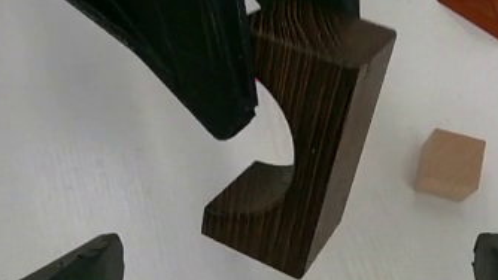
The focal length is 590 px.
Question: Suppose someone stood far beyond both objects, looking straight back toward the camera. Which would be nearer to them, the dark brown wooden arch block at pixel (312,131) or the reddish-brown wooden wedge?
Answer: the reddish-brown wooden wedge

Question: Someone ordered these by distance from the lens, farthest first: the reddish-brown wooden wedge, then the dark brown wooden arch block at pixel (312,131). Is that correct or wrong?
Answer: correct

Question: Does the dark brown wooden arch block at pixel (312,131) sit sideways between the reddish-brown wooden wedge and the image's left edge?
Answer: yes

Question: With a barrier placed midway between the dark brown wooden arch block at pixel (312,131) and the reddish-brown wooden wedge, which side of it in the image, right or left, would the arm reach to grab the dark brown wooden arch block at pixel (312,131)?
Answer: left

